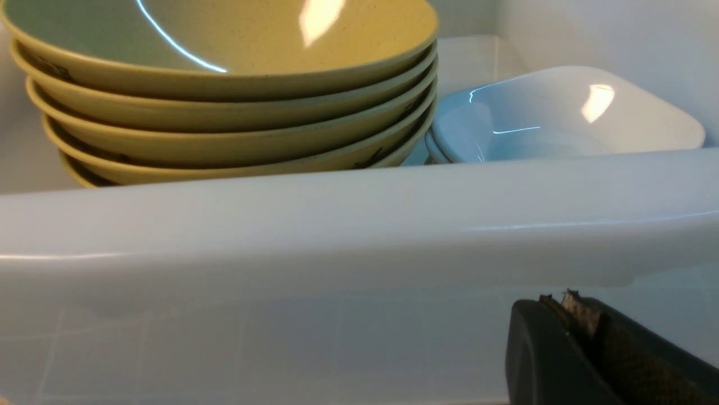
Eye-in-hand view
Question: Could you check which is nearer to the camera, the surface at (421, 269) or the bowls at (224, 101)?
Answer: surface at (421, 269)

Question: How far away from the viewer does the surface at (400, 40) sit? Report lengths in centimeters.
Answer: 27.9

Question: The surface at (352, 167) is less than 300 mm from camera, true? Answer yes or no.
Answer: Yes.

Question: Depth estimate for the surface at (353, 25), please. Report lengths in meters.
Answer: 0.310

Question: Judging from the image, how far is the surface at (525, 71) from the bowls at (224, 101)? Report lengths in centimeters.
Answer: 38.7

